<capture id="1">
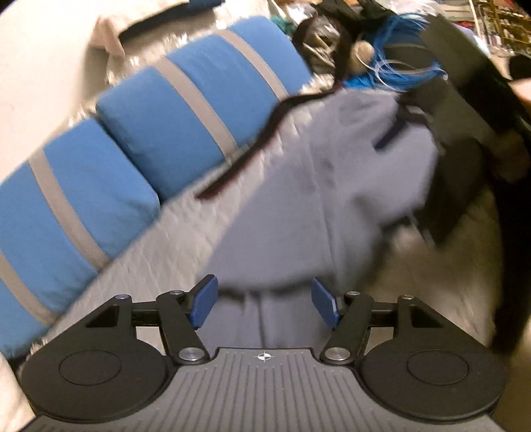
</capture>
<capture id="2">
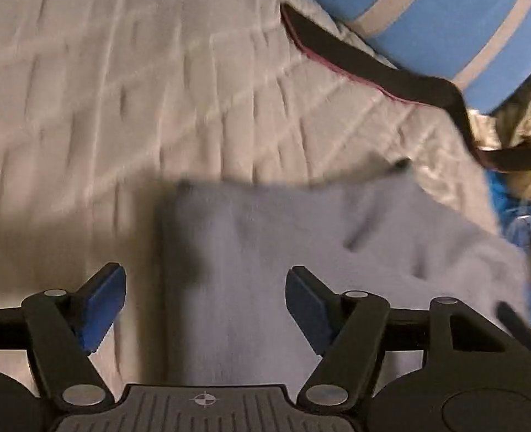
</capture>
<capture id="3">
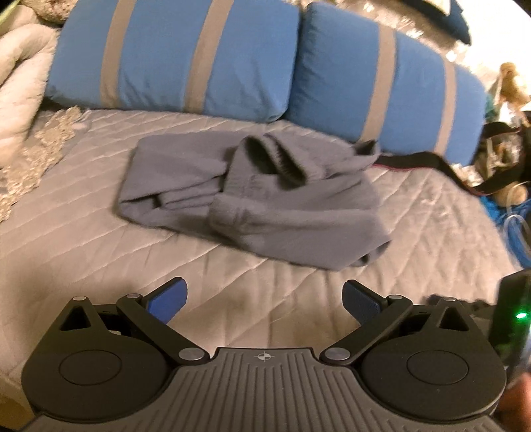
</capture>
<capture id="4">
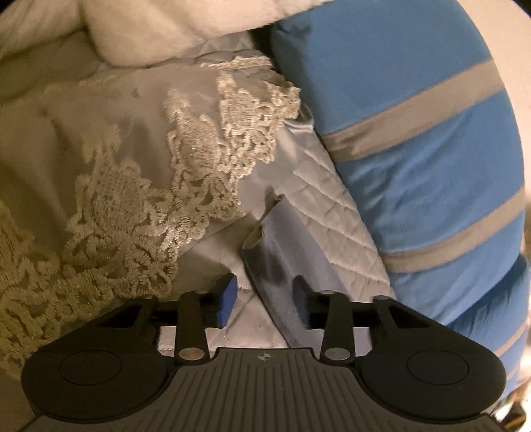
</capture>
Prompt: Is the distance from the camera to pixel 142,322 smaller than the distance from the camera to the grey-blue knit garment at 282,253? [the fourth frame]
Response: yes

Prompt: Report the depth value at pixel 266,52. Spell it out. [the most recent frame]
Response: twenty-six centimetres

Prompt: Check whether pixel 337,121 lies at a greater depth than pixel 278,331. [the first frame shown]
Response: yes

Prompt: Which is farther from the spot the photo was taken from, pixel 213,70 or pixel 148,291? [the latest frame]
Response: pixel 213,70

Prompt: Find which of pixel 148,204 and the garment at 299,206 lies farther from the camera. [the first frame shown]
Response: pixel 148,204

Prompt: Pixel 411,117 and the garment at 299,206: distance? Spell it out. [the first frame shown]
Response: eighteen centimetres

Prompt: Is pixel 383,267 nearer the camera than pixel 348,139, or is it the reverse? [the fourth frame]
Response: pixel 348,139

